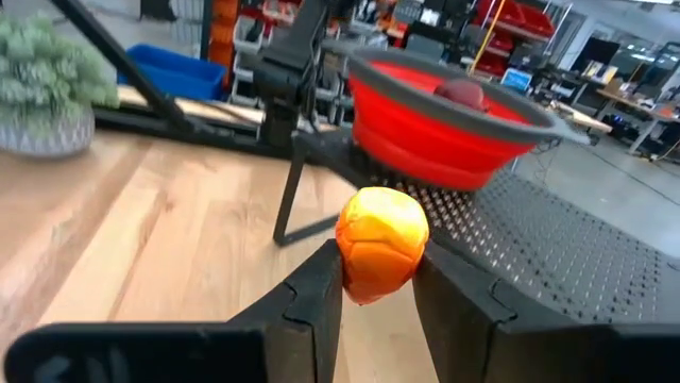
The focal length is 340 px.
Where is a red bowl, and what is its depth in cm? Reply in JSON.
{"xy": [444, 143], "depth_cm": 25.4}
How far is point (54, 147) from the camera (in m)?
0.382
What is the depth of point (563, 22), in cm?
468.9
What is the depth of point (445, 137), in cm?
24.9
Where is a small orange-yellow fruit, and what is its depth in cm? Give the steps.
Position in the image: (380, 227)
Edges: (374, 187), (392, 292)
Apparent size = √((392 - 374)² + (292 - 187)²) = 107 px
Actual size ≈ 3.0 cm
Depth = focal length · actual size / apparent size = 340 · 3.0 / 107 = 9.5 cm
